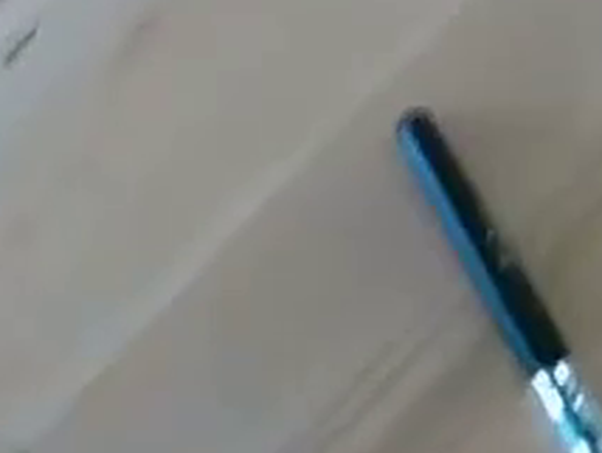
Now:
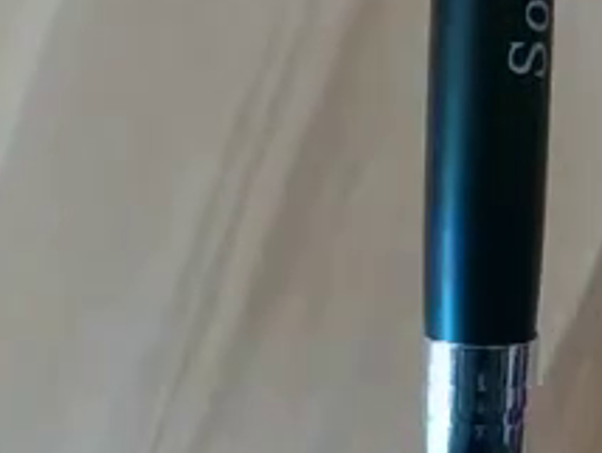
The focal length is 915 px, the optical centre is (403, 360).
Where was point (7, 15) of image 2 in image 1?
[223, 191]
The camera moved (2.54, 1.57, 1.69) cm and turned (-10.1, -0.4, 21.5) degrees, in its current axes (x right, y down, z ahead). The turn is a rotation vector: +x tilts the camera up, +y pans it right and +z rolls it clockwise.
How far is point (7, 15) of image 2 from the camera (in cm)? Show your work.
Match in image 1: (223, 191)
Lens distortion: small
With the camera's turn undone = (223, 191) rotated by (10.1, 0.4, -21.5) degrees = (140, 103)
Disparity in x = 140 − 7 = 133 px
Pixels from centre = 140 − 403 = -263 px
Depth = (focal length × move right − pixels from centre × move ahead) / disparity = (915 × 2.54 − (-263) × 1.69) / 133 = (2324.1 − (-444.47)) / 133 = 2768.57 / 133 = 20.8 cm
